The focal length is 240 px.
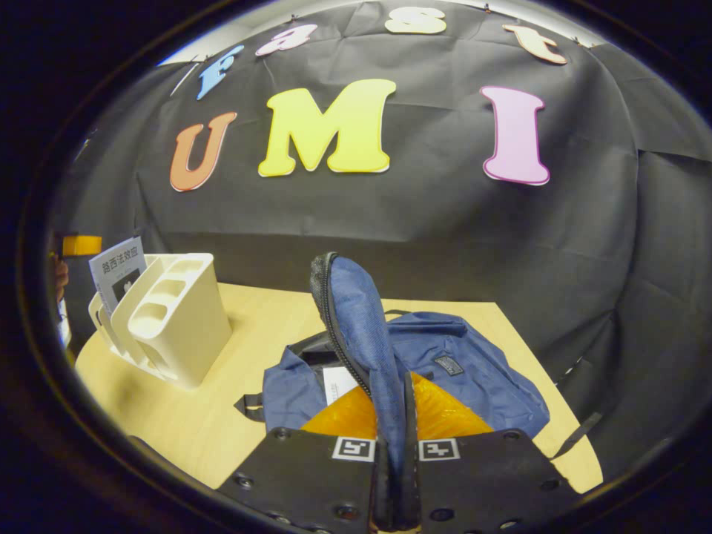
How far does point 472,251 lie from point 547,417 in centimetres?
43.8

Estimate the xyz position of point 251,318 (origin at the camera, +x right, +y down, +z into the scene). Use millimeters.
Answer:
(-256, 131, 536)

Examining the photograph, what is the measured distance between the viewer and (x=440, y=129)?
1.470 ft

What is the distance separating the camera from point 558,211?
16.56 inches

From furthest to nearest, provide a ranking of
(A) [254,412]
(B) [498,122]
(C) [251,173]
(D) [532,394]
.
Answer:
1. (C) [251,173]
2. (B) [498,122]
3. (A) [254,412]
4. (D) [532,394]

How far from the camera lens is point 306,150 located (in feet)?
1.787

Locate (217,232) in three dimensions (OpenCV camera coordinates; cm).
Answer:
(-43.4, -13.0, 66.5)

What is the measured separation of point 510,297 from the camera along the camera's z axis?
0.545 m

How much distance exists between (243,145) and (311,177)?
274mm

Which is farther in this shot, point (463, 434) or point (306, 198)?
point (306, 198)

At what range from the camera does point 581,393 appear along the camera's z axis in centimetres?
42.5

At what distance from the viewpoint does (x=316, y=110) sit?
50.5cm

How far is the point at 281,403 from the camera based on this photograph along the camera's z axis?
273 mm

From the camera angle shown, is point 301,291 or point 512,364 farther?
point 301,291

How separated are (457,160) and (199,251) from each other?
816mm

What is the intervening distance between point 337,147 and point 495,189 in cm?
37.9

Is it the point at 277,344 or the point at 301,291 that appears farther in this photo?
the point at 301,291

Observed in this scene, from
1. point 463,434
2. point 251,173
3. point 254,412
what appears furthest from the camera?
point 251,173

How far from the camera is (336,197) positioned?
1.837 ft

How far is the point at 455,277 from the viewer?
568mm

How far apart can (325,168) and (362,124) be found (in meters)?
0.150

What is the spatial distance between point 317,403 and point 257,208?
55.8 cm

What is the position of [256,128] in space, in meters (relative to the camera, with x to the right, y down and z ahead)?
(-0.302, -0.453, 0.552)
